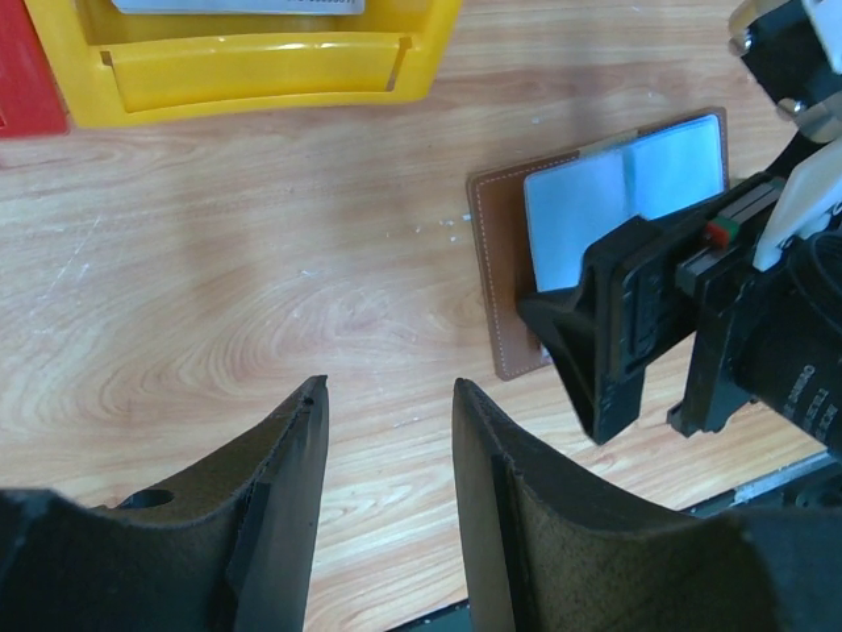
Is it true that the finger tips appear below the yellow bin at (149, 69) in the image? yes
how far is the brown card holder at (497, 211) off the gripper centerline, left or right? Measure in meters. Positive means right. +0.049
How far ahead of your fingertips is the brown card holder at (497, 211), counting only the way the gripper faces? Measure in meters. 0.126
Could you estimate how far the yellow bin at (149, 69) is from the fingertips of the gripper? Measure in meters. 0.115
